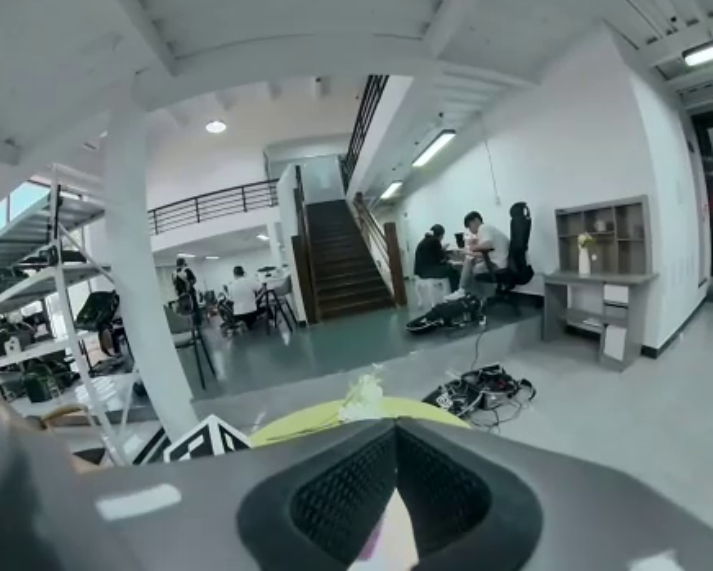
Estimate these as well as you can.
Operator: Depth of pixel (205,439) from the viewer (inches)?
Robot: Roughly 7.1 in from the viewpoint.
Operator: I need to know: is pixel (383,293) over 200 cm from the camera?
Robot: Yes.
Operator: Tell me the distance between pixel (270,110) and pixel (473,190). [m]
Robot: About 5.709 m, straight-line.
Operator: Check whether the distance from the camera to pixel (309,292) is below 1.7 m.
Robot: No.
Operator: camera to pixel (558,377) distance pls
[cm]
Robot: Pixel (558,377) sits about 140.9 cm away.
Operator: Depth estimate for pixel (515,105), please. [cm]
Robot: It's roughly 202.6 cm from the lens.
